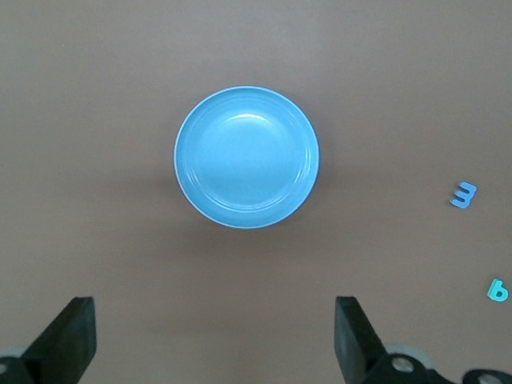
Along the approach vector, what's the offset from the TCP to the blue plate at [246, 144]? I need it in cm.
41.5 cm

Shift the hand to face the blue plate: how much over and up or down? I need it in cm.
1.6 cm right, then 3.6 cm up

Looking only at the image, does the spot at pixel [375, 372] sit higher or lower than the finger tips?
lower

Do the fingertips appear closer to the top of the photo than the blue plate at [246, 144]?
no

